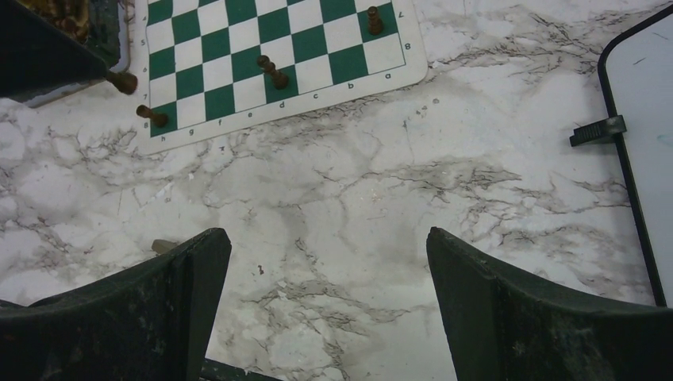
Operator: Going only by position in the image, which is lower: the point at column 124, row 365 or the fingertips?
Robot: the point at column 124, row 365
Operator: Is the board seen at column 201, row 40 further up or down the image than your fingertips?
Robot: up
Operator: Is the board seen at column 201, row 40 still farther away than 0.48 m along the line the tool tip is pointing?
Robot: no
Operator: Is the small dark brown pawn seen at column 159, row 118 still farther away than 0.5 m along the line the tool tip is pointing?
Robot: no
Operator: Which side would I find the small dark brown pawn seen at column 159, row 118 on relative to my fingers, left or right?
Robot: left
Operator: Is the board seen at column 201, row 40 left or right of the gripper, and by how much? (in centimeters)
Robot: 15.5 cm left
